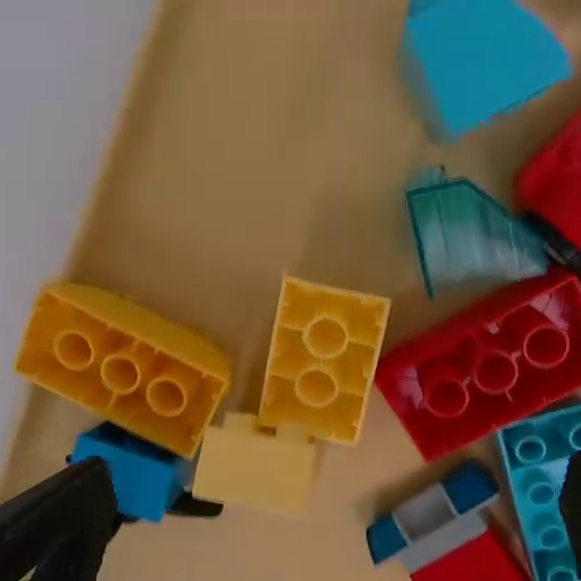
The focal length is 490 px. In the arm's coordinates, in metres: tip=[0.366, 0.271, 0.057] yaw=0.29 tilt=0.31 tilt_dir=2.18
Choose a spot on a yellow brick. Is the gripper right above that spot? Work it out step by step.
Yellow brick: pixel (324, 362)
Spot straight below the gripper: (358, 380)
Error right in the picture ≈ -0.011 m
Error up in the picture ≈ 0.006 m
Picture right, in the arm's axes = (cos(yaw), sin(yaw)) = (cos(0.29), sin(0.29)) = (0.958, 0.286)
Picture up, in the arm's axes = (-sin(yaw), cos(yaw)) = (-0.286, 0.958)
Move = error right × picture right + error up × picture up = -0.011 × (0.958, 0.286) + 0.006 × (-0.286, 0.958) = (-0.012, 0.003) m
New position = tip + move = (0.366, 0.271) + (-0.012, 0.003) = (0.354, 0.274) m
Length of the move = √((-0.012)² + 0.003²) = 0.012 m
Lined up (within 0.02 m)? 0.012 < 0.02, so yes
